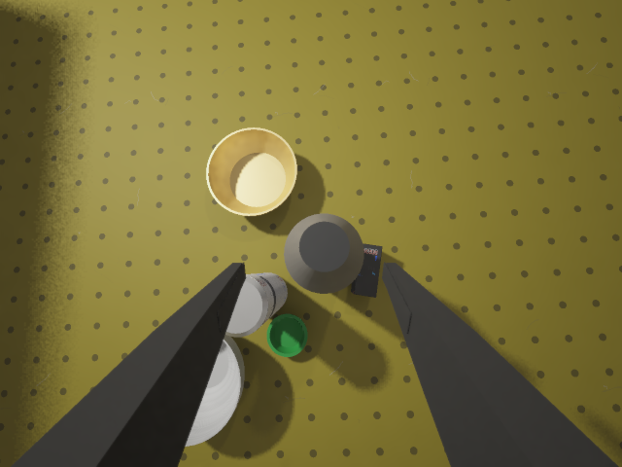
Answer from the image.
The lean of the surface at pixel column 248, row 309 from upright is 90 deg.
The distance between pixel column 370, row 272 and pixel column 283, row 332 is 14.0cm.
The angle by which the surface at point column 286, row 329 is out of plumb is 90 deg.
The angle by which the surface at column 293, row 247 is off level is 64 deg.
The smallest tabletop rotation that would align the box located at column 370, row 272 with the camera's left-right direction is 81 deg.
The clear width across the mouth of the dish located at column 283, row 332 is 4.5cm.
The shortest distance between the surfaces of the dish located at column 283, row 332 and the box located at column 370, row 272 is 7.3cm.
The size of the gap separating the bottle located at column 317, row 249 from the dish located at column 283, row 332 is 4.8cm.
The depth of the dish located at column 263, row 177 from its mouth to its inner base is 3.3cm.
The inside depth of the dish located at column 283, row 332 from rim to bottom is 1.4cm.
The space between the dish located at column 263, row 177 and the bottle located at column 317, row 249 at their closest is 5.4cm.
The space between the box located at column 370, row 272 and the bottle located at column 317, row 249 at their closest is 1.0cm.
